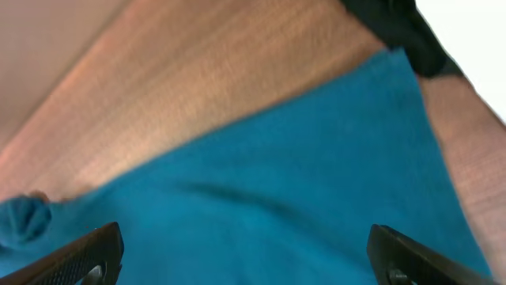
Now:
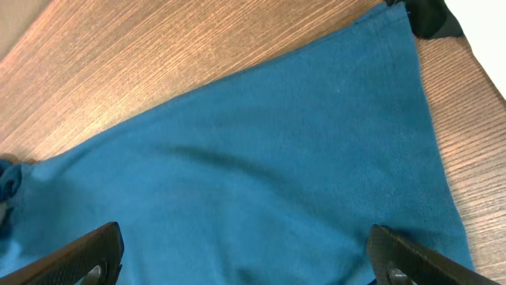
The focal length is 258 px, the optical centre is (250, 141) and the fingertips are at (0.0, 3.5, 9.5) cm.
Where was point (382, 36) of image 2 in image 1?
[386, 78]
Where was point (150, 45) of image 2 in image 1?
[171, 91]
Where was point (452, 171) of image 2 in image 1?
[469, 205]
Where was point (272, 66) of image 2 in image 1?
[283, 108]
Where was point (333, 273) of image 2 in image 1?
out of view
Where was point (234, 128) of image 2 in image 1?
[250, 167]
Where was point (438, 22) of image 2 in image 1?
[438, 63]
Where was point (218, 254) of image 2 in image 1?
out of view
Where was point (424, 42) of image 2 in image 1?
[426, 80]
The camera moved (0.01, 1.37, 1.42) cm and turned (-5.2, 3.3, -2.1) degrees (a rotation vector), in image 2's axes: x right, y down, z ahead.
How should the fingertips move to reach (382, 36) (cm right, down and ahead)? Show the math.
In image 1: (386, 78)
Lens distortion: small
With the camera's turn undone = (386, 78) rotated by (5.2, -3.3, 2.1) degrees = (373, 60)
Shift in y = 60 - 36 = 24 px
Pixels from centre = 60 - 141 = -81 px
Depth = (focal length · move down - pixels from centre · move ahead) / shift = (258 · 1.37 - (-81) · 1.42) / 24 = (353.46 - (-115.02)) / 24 = 468.48 / 24 = 19.5 cm
Right of the camera ≈ 10.1 cm
Down from the camera ≈ -8.1 cm
From the fingertips = (right, down, depth) - fingertips = (10.1, -8.1, 19.5) - (0.0, 3.5, 9.5) = (10.1, -11.6, 10.0) cm
Would closing now pinch that exact spot? no
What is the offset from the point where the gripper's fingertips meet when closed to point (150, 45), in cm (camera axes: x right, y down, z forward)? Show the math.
In image 1: (171, 91)
Lens distortion: small
With the camera's turn undone = (171, 91) rotated by (5.2, -3.3, 2.1) degrees = (155, 62)
Shift in y = 62 - 45 = 17 px
Pixels from centre = 62 - 141 = -79 px
Depth = (focal length · move down - pixels from centre · move ahead) / shift = (258 · 1.37 - (-79) · 1.42) / 17 = (353.46 - (-112.18)) / 17 = 465.64 / 17 = 27.4 cm
Right of the camera = (x - centre x) · depth / focal length = (150 - 250) · 27.4 / 258 = -10.6 cm
Down from the camera = (y - centre y) · depth / focal length = (45 - 141) · 27.4 / 258 = -10.2 cm
From the fingertips = (right, down, depth) - fingertips = (-10.6, -10.2, 27.4) - (0.0, 3.5, 9.5) = (-10.6, -13.7, 17.9) cm
Would closing now pinch that exact spot? no
